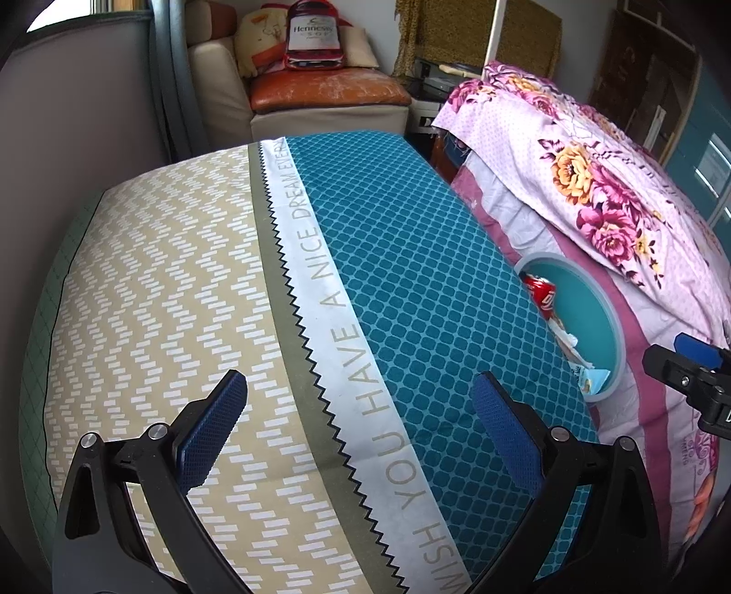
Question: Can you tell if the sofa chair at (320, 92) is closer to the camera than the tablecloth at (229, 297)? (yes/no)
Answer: no

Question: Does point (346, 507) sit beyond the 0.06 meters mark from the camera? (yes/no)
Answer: yes

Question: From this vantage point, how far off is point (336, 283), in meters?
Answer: 0.235 meters

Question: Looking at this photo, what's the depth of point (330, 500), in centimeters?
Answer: 14.2 centimeters

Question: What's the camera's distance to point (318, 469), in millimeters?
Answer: 152 millimeters

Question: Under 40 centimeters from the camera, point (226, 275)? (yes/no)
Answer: yes

